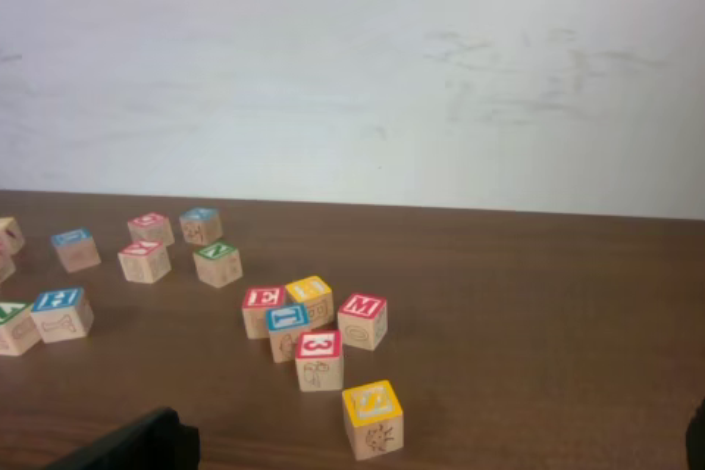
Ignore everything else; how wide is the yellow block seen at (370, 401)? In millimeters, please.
About 30 mm.
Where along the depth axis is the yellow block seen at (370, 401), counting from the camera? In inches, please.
About 11.4 in.
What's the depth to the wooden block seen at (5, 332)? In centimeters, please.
About 35.2 cm.
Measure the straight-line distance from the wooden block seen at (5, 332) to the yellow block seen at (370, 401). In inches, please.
About 11.4 in.
